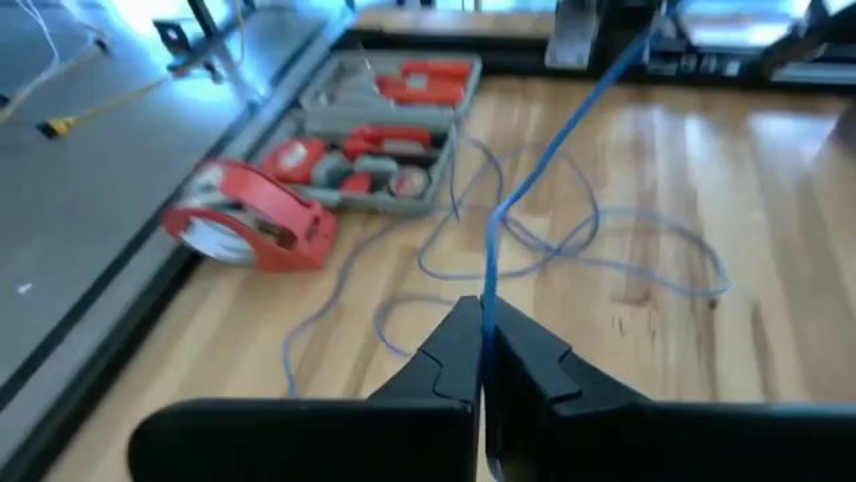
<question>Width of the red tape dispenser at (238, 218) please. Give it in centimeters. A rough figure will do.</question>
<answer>13</answer>
